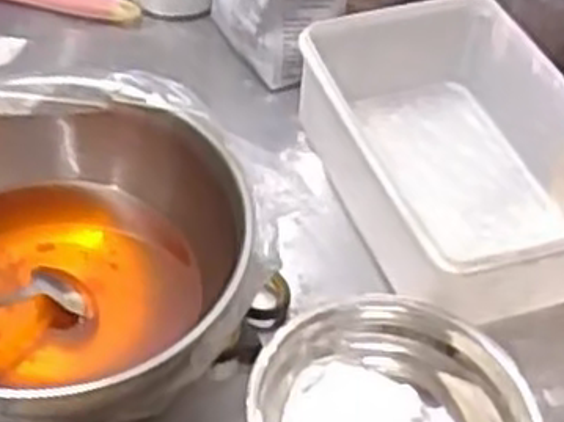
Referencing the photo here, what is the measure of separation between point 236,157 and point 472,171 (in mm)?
188

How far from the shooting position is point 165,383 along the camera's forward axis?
0.57 meters

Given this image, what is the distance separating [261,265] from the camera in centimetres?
61.4

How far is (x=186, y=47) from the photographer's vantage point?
0.82m

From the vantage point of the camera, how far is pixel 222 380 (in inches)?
24.69

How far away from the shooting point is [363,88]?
2.507 feet

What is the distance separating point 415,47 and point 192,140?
7.66 inches

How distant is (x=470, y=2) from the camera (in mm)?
733

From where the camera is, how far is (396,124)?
0.77 meters

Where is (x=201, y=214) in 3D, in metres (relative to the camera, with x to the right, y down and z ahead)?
(-0.048, 0.002, 0.653)

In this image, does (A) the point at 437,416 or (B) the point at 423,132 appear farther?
(B) the point at 423,132

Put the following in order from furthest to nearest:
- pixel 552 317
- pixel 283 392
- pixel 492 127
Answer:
pixel 492 127 → pixel 552 317 → pixel 283 392

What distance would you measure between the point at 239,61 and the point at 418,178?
15.6 cm

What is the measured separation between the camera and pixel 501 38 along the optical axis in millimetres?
732

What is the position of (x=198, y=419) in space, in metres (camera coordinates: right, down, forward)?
(-0.047, 0.118, 0.616)

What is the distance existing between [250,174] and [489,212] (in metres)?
0.18

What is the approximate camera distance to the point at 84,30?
31.47 inches

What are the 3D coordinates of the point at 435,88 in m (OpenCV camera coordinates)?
(0.106, -0.085, 0.770)

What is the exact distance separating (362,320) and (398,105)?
8.26 inches

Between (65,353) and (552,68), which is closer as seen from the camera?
(65,353)

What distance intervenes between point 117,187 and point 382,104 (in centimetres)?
21.0

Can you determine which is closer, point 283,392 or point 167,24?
point 283,392

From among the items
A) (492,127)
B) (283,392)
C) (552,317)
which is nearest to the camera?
(283,392)
